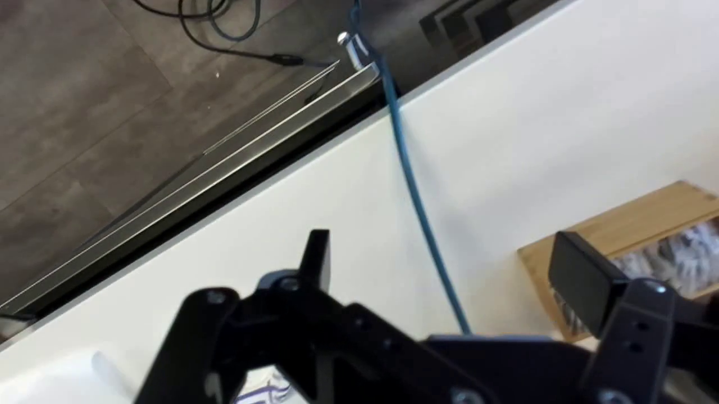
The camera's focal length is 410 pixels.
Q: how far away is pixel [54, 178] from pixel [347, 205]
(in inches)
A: roughly 50 inches
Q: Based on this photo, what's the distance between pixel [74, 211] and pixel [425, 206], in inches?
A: roughly 53 inches
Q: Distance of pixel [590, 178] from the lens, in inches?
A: roughly 16 inches
